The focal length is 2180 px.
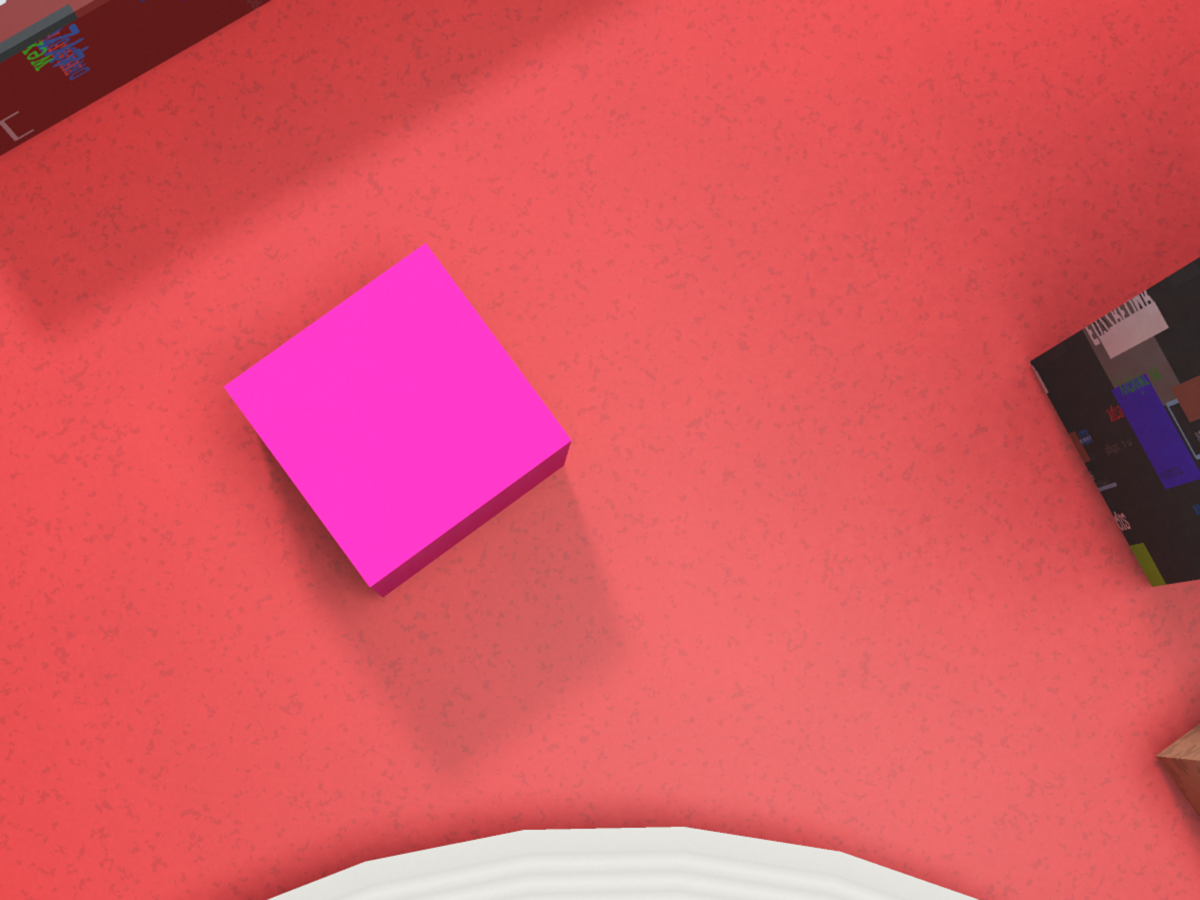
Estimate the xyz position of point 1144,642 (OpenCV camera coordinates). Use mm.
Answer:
(82, 29, 327)

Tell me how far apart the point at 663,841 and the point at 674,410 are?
6.5 cm

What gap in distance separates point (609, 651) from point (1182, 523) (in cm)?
8.5

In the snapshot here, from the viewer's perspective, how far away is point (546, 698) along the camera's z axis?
322 millimetres

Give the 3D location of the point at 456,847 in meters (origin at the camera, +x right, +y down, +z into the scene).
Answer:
(-0.020, 0.055, 0.302)

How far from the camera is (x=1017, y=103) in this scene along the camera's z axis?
1.101 feet

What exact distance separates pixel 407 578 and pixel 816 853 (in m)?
0.07

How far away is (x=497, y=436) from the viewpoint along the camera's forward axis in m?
0.29

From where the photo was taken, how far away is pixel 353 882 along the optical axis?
301mm

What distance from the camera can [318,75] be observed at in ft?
1.09

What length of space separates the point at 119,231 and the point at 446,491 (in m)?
0.07

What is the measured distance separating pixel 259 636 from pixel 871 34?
0.13 meters

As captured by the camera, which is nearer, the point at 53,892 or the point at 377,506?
the point at 377,506

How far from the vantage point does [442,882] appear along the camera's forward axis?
0.30 m

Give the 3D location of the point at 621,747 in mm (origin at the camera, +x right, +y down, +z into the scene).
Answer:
(3, 44, 322)

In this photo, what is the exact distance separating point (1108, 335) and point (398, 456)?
3.80 inches

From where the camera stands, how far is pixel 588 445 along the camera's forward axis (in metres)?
0.33

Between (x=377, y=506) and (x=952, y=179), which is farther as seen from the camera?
(x=952, y=179)

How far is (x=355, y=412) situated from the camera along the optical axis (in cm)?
29.2

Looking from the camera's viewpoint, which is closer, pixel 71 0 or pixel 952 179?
pixel 71 0

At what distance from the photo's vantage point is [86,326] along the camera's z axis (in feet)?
1.07
